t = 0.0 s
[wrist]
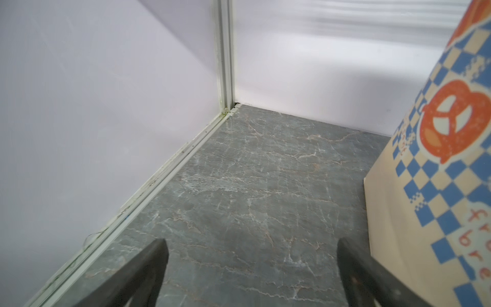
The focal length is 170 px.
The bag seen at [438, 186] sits 135 millimetres from the gripper's fingertips.
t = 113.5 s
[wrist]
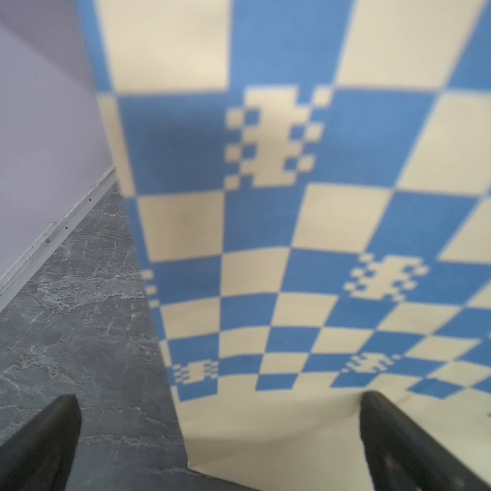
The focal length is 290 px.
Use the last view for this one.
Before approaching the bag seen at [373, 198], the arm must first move 26 millimetres to the right and 74 millimetres up.
